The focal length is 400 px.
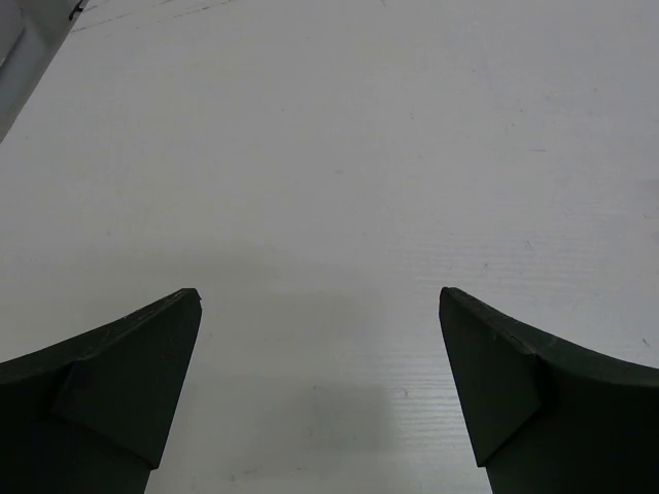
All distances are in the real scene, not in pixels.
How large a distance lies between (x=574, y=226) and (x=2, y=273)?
34.7 centimetres

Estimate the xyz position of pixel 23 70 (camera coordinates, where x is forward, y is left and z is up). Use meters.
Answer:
(0.359, 0.278, 0.164)

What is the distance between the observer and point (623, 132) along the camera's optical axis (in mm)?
299

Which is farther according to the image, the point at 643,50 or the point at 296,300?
the point at 643,50

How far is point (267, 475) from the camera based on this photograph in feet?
0.594

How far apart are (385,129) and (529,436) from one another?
0.250 m

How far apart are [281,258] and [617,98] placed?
0.299m

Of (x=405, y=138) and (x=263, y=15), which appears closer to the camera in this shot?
(x=405, y=138)

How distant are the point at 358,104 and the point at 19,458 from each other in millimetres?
295

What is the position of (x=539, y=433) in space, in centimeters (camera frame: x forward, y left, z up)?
(7.9, -4.1, -3.6)

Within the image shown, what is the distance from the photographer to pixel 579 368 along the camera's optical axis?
72 millimetres

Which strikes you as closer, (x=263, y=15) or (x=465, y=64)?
(x=465, y=64)

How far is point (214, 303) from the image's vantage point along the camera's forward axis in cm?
22.4

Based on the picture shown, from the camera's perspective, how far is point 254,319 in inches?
8.64

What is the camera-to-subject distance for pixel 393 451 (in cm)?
18.7

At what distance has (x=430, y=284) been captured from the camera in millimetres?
232

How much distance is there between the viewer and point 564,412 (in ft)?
0.231
